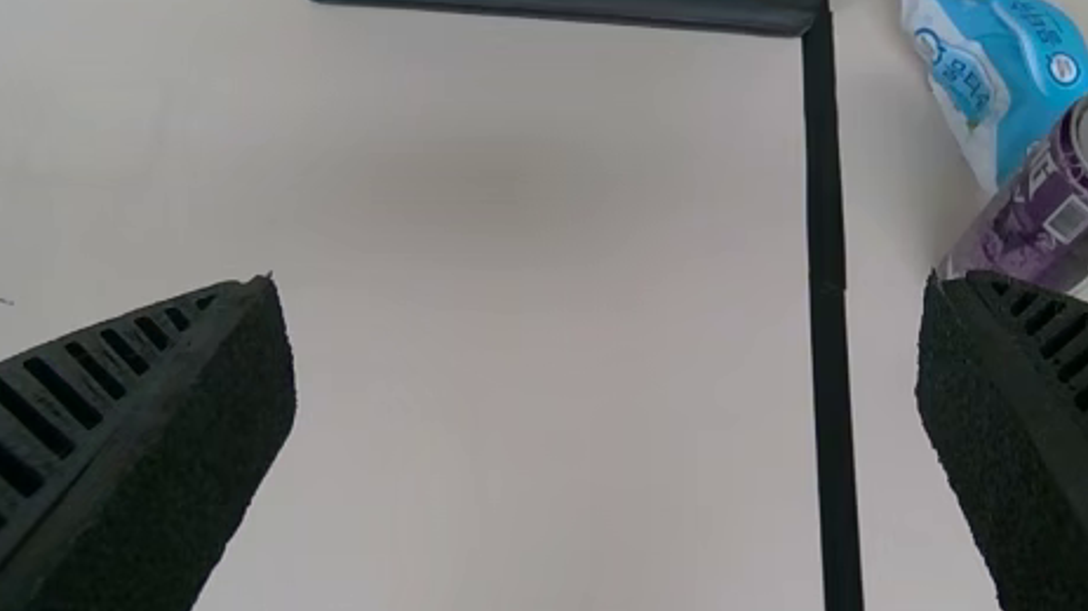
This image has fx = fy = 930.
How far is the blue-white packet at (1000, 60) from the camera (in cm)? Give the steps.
Real size ≈ 7.9 cm
Endpoints: (935, 93), (1074, 24)
Size in pixels = √((1074 - 935)² + (93 - 24)²) = 155 px
Distance = focal length · real size / size in pixels = 930 · 7.9 / 155 = 47.4 cm
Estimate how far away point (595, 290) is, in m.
0.463
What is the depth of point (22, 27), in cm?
50.3
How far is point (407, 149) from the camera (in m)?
0.488
